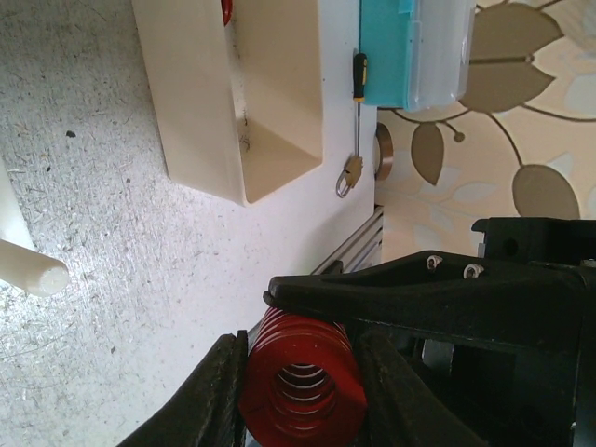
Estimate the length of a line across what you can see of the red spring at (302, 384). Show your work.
True span ≈ 2.8 cm
Opposite edges: (246, 372), (364, 397)
Span in pixels = √((364 − 246)² + (397 − 372)²) = 121 px
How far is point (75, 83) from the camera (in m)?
0.191
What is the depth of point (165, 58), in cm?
21.3
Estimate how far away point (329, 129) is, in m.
0.464
